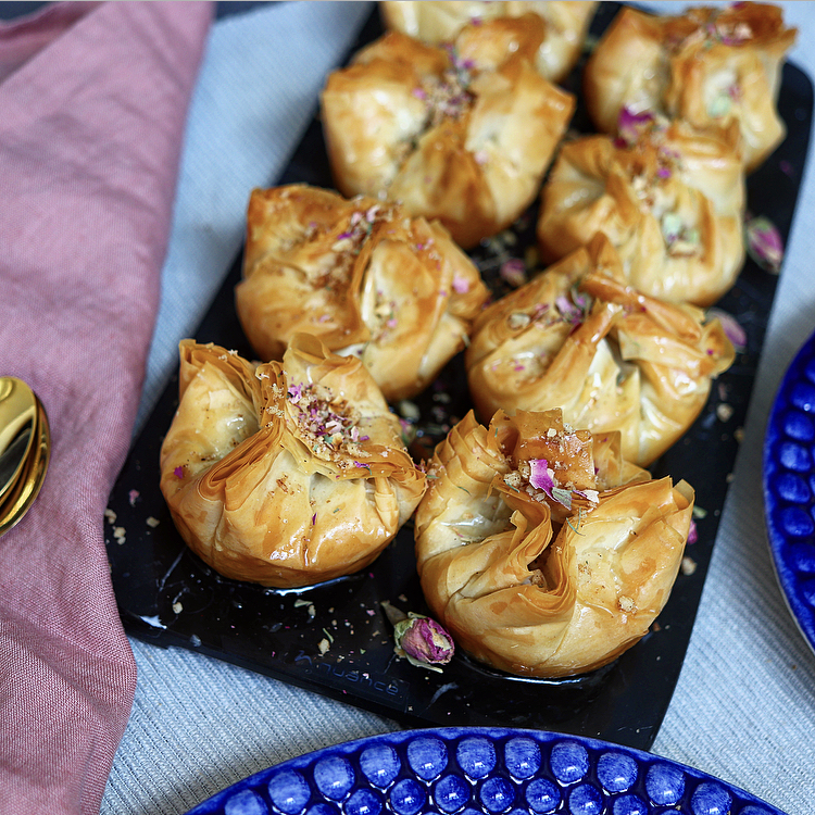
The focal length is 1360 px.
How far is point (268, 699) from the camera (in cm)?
35.1
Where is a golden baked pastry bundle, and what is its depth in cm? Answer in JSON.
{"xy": [546, 543], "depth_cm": 33.1}
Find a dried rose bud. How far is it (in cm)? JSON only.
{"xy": [423, 641], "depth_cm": 34.1}
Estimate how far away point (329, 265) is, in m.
0.388
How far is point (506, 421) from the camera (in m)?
0.351
